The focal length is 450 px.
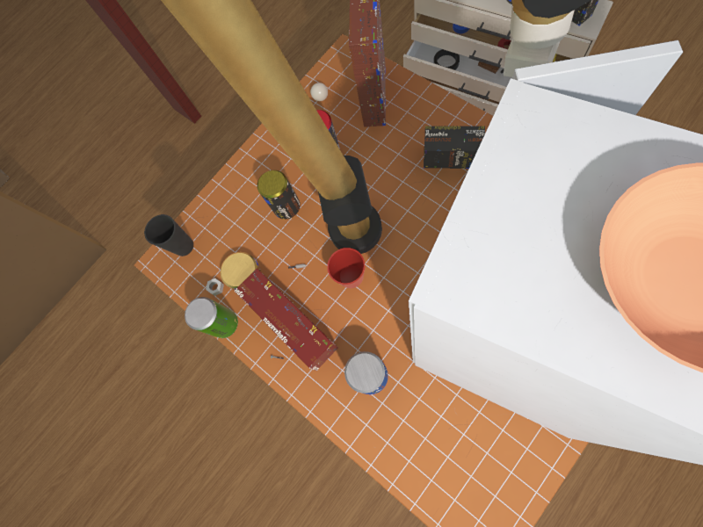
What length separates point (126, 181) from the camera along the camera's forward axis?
209.0 cm

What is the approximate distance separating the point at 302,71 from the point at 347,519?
188.5 centimetres

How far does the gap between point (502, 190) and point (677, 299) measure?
0.531 ft

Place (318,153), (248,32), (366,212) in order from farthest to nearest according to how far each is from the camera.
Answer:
(366,212), (318,153), (248,32)

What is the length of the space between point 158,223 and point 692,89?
2096mm

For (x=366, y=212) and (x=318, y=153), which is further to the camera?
(x=366, y=212)

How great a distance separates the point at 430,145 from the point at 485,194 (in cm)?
60.6

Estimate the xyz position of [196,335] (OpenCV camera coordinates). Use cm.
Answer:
(-62.1, 28.7, 182.0)

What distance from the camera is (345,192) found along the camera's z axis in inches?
30.88

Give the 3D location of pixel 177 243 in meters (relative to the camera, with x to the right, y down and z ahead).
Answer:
(-0.382, -0.043, 1.000)

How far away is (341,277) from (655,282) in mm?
685

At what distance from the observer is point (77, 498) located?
1691 mm

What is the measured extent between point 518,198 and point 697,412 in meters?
0.211

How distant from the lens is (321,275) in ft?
3.307

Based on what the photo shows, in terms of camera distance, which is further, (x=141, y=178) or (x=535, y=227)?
(x=141, y=178)

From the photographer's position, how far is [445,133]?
0.988 meters

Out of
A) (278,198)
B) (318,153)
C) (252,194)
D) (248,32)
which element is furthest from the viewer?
(252,194)

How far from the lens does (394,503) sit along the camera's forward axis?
1.543 metres

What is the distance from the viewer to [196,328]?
882 millimetres

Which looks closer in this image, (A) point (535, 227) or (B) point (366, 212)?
(A) point (535, 227)

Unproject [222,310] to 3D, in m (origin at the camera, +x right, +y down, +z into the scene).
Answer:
(-0.261, 0.095, 0.923)

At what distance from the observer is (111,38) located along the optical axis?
7.789ft

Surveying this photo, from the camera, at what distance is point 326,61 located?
1183 millimetres
